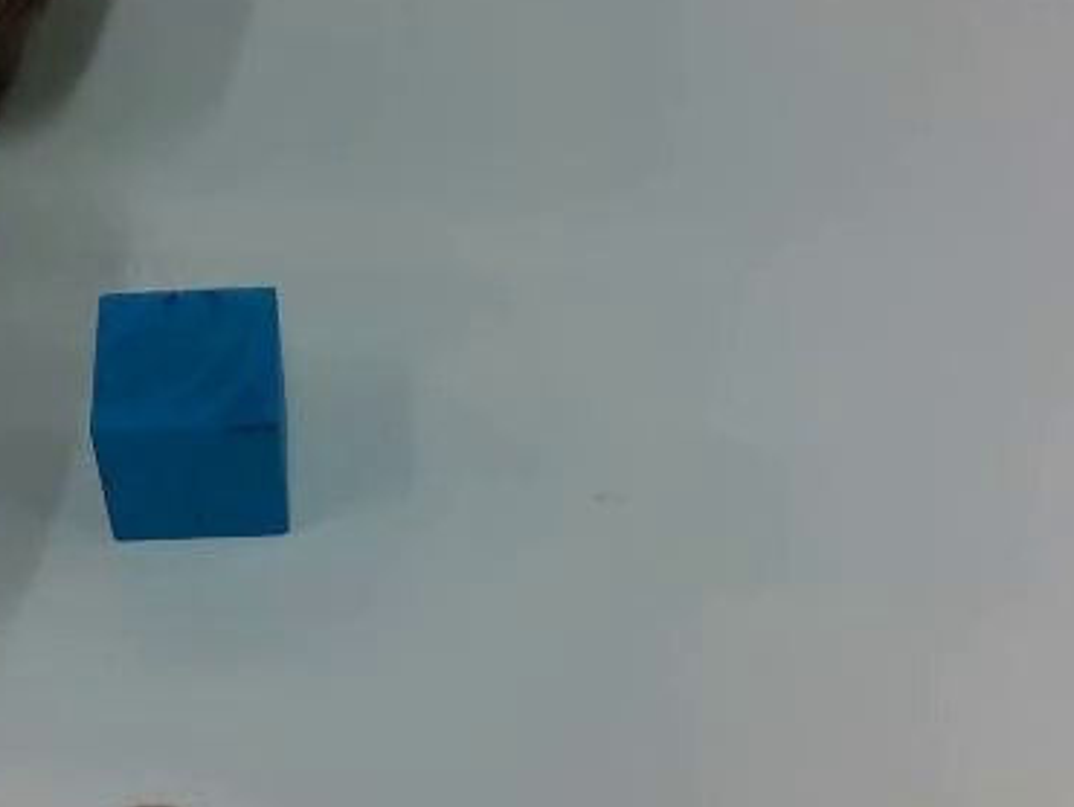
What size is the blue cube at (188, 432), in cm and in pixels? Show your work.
Real size ≈ 6.6 cm
Endpoints: (183, 291), (192, 534)
Size in pixels = sqrt((192 - 183)^2 + (534 - 291)^2) = 243 px
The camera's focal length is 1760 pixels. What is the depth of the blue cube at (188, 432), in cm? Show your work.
Distance = focal length * real size / size in pixels = 1760 * 6.6 / 243 = 47.8 cm
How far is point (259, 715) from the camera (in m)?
0.449
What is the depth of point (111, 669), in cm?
46.0
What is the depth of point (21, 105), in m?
0.609
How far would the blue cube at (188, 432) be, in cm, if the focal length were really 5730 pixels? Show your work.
Distance = focal length * real size / size in pixels = 5730 * 6.6 / 243 = 155.6 cm
